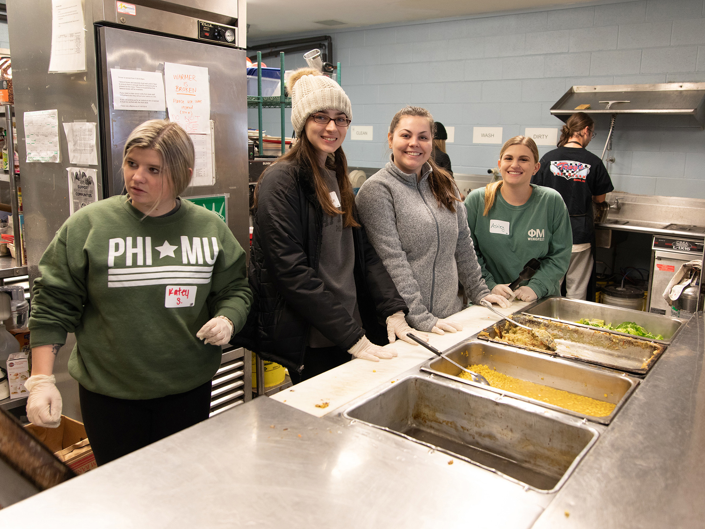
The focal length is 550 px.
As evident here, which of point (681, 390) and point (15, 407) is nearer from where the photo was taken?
point (681, 390)

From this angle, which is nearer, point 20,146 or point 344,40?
point 20,146

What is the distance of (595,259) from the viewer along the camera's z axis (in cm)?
484

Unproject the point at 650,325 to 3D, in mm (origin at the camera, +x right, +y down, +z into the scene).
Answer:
(1184, 244, 2178)

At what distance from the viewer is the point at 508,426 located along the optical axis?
4.50ft

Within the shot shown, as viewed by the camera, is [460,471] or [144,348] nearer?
[460,471]

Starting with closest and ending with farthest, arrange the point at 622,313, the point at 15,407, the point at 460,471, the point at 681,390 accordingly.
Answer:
the point at 460,471 → the point at 681,390 → the point at 622,313 → the point at 15,407

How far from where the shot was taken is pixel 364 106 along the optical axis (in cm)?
692

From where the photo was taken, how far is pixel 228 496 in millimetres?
933

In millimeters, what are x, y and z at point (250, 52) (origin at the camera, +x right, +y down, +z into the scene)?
(-1469, -3061, 7901)

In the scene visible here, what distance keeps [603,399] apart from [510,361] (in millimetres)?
295

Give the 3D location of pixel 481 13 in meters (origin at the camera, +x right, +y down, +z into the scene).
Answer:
(1.37, -2.65, 5.81)

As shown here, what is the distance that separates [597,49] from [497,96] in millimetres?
1052

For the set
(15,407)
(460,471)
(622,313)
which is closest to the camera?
(460,471)

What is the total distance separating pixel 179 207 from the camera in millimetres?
1648

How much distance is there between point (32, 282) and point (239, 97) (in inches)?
52.2

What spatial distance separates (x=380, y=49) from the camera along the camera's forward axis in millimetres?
6675

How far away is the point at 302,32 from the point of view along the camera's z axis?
7332 millimetres

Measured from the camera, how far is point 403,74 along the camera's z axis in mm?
6519

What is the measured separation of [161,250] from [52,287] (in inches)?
11.9

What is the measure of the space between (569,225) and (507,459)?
146cm

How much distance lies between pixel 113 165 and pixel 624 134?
473cm

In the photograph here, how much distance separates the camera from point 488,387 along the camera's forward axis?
4.76 feet
